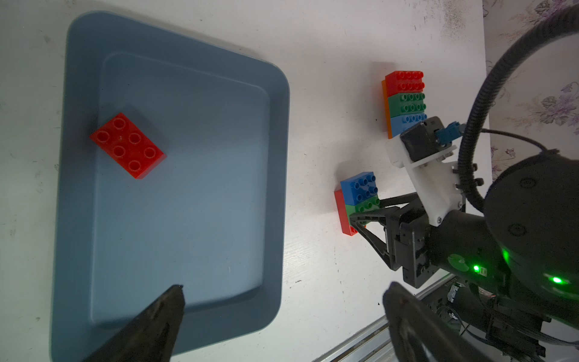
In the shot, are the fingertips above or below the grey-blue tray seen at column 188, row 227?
below

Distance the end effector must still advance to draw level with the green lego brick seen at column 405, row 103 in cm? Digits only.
27.6

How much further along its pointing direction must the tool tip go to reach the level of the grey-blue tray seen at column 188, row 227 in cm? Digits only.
11.3

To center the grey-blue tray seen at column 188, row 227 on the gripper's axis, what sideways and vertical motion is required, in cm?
10.7 left, 5.6 down

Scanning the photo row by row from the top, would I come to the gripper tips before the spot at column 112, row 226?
no

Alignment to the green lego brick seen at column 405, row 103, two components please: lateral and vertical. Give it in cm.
18.9 right, 4.1 up

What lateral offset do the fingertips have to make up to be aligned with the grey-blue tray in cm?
10.7 left

